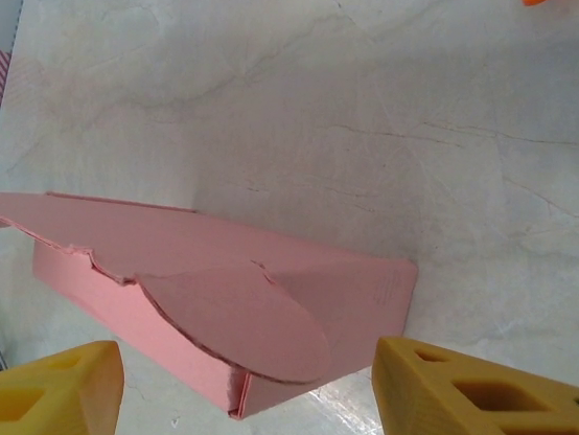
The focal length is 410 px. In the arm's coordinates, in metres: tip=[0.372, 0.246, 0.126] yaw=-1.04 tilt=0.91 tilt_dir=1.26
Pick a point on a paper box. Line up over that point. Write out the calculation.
Paper box: pixel (318, 300)
Spot straight below the gripper: (394, 325)
Offset right in the picture ≈ -0.002 m
Offset up in the picture ≈ 0.012 m
Picture right, in the arm's axes = (cos(yaw), sin(yaw)) = (cos(-1.04), sin(-1.04)) = (0.506, -0.862)
Picture up, in the arm's axes = (-sin(yaw), cos(yaw)) = (0.862, 0.506)
Move = offset right × picture right + offset up × picture up = -0.002 × (0.506, -0.862) + 0.012 × (0.862, 0.506) = (0.009, 0.008) m
New position = tip + move = (0.372, 0.246) + (0.009, 0.008) = (0.381, 0.254) m
Distance to move = √(0.009² + 0.008²) = 0.012 m
Lined up already (within 0.02 m)? 0.012 < 0.02, so yes
